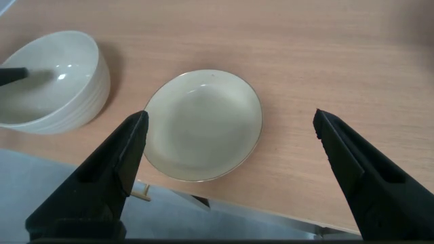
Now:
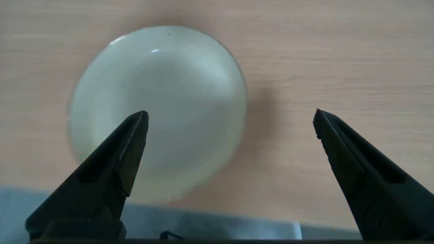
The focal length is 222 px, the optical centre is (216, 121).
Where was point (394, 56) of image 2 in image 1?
[380, 100]
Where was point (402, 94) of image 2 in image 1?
[386, 129]
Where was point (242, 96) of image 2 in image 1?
[259, 120]
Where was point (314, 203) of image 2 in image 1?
[311, 207]
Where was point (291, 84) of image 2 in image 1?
[298, 115]
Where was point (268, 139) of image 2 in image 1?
[277, 154]
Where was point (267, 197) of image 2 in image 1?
[273, 198]
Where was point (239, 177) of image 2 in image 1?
[252, 181]
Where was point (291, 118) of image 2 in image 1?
[296, 140]
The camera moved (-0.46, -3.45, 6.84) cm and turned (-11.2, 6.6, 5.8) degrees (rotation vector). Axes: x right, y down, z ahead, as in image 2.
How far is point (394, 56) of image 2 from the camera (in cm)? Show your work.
Same point in image 1: (380, 100)
Lens distortion: small
With the camera's turn undone = (380, 100) rotated by (11.2, -6.6, -5.8) degrees = (345, 43)
Parallax in x = 345 - 394 = -49 px
Pixels from centre = 345 - 216 = 129 px
Depth = (focal length · move right - pixels from centre · move ahead) / parallax = (222 · (-0.46) - 129 · 6.84) / (-49) = (-102.12 - 882.36) / (-49) = -984.48 / (-49) = 20.1 cm
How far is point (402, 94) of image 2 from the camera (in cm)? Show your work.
Same point in image 1: (386, 129)
Lens distortion: small
With the camera's turn undone = (386, 129) rotated by (11.2, -6.6, -5.8) degrees = (349, 71)
Parallax in x = 349 - 402 = -53 px
Pixels from centre = 349 - 216 = 133 px
Depth = (focal length · move right - pixels from centre · move ahead) / parallax = (222 · (-0.46) - 133 · 6.84) / (-53) = (-102.12 - 909.72) / (-53) = -1011.84 / (-53) = 19.1 cm
